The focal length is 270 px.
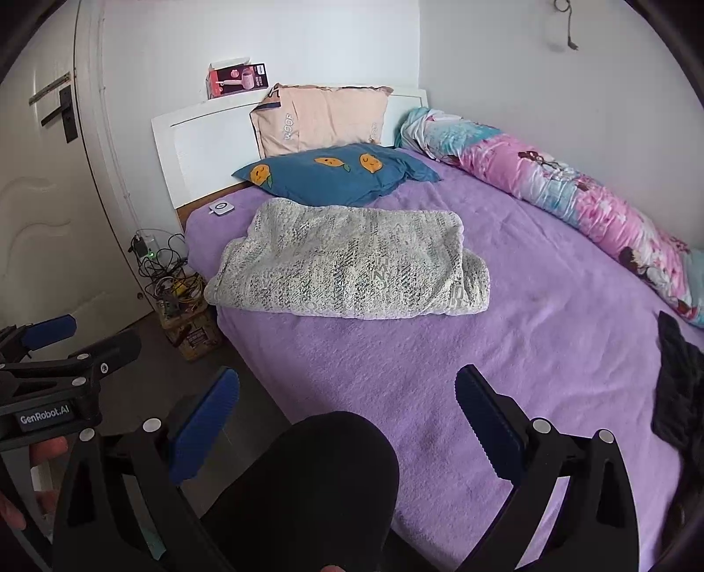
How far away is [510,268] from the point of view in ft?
1.952

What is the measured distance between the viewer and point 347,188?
801 millimetres

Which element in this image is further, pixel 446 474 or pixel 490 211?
pixel 490 211

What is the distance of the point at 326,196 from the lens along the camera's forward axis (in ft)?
2.502

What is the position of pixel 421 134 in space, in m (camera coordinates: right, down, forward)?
(0.370, -0.806, 1.147)

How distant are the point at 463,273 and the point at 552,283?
13.84 inches

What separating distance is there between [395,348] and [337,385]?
0.117 metres

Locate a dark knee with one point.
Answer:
(308,480)

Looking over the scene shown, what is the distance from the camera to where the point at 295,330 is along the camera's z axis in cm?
48.4

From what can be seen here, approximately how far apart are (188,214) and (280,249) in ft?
2.071

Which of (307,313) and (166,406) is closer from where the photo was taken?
(307,313)

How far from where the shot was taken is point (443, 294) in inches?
16.73

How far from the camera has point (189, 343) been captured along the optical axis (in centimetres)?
94.4

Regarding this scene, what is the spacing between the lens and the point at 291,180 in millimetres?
804

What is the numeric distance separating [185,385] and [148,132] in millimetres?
992

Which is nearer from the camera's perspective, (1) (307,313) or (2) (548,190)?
(1) (307,313)

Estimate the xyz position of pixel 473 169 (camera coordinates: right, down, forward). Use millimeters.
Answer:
(564, -568, 1027)

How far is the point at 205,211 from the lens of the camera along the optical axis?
81.8 centimetres
